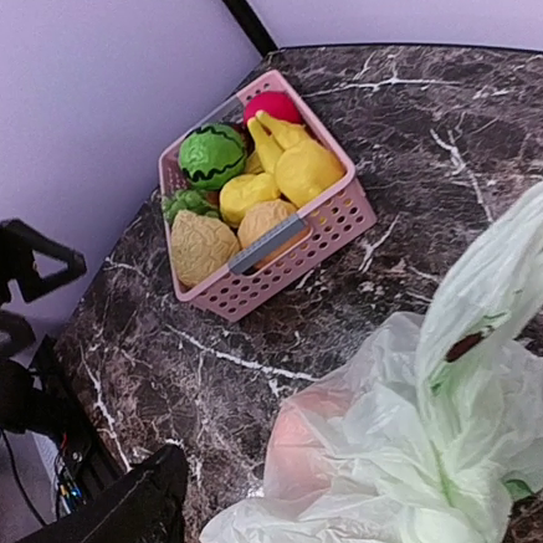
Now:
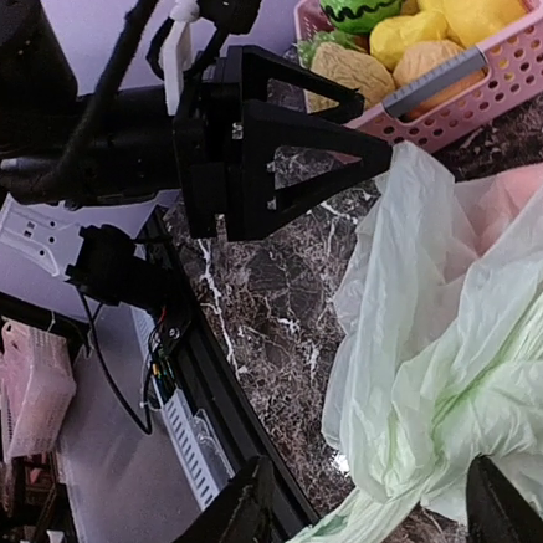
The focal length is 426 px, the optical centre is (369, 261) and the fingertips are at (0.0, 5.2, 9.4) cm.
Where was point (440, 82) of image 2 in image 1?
[272, 244]
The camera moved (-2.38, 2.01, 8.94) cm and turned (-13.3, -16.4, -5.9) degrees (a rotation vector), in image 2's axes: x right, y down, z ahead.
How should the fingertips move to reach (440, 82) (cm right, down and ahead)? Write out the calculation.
Same point in image 1: (272, 244)
Lens distortion: too large to triangulate
Depth ≈ 27.5 cm
Right of the camera ≈ 5.0 cm
Down from the camera ≈ -12.4 cm
Offset = (right, down, depth) - fingertips = (5.0, -12.4, 27.5) - (0.0, 5.2, 9.4) = (5.0, -17.6, 18.1) cm
Between the fingers? no
